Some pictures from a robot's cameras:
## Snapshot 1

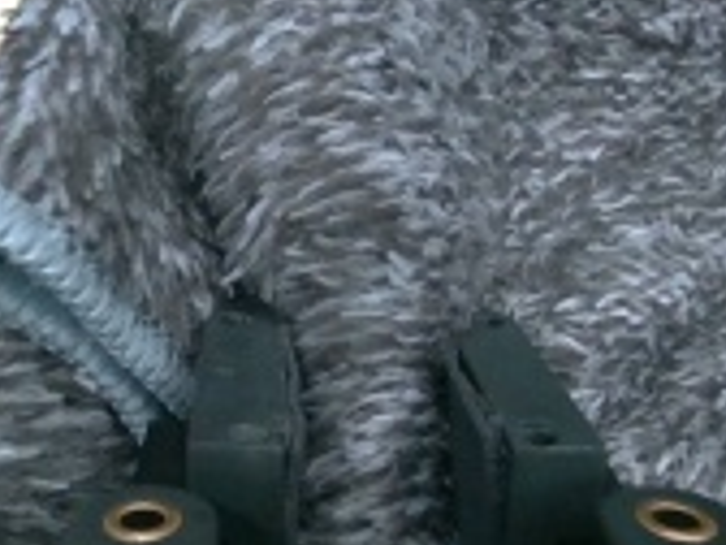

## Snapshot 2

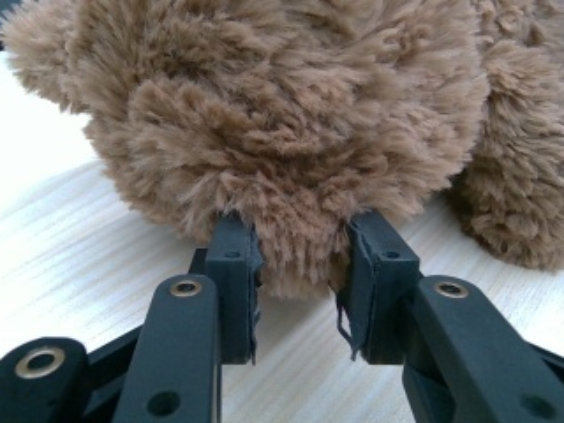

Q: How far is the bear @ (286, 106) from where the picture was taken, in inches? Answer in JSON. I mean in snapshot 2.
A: {"value_in": 3.2}
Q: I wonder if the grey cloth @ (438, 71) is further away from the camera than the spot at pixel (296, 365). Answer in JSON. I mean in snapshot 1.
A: {"value": true}
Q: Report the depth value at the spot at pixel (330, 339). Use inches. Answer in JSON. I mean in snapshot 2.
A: {"value_in": 5.5}
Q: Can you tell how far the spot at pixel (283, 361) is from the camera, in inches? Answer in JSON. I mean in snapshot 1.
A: {"value_in": 3.4}
